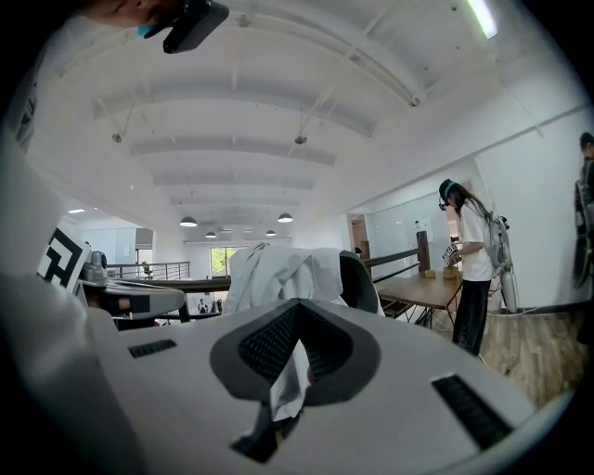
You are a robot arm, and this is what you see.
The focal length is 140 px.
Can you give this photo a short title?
Gripper's view of a bright workspace
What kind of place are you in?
I'm in a large indoor room with a high white ceiling, white walls and a wood-look floor.
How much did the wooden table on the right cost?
I can't tell the table's price from this photo.
Check: the pale grey clothing at 279,270 nearer than 0.39 m to camera?
Yes.
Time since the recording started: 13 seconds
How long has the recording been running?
13 seconds
